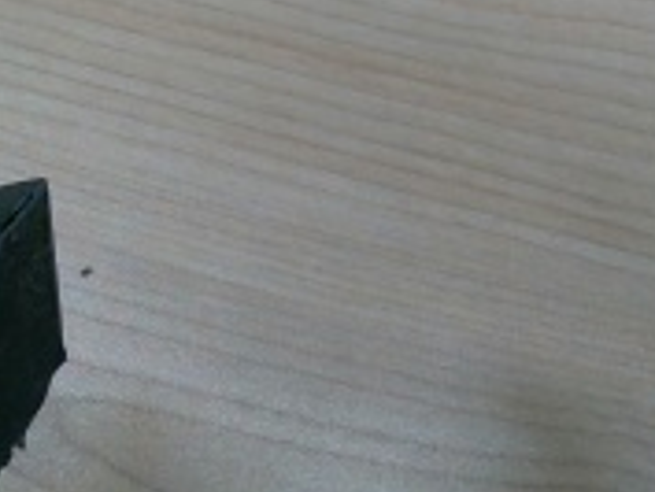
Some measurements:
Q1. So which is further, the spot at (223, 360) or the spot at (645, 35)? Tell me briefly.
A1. The spot at (645, 35) is deeper.

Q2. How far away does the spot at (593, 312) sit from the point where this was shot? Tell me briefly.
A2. Roughly 13.5 centimetres.

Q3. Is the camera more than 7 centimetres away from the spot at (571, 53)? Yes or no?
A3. yes

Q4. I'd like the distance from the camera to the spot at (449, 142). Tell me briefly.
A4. I'd say 14.8 centimetres.

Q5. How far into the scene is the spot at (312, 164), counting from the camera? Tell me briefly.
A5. The spot at (312, 164) sits about 14.4 centimetres away.

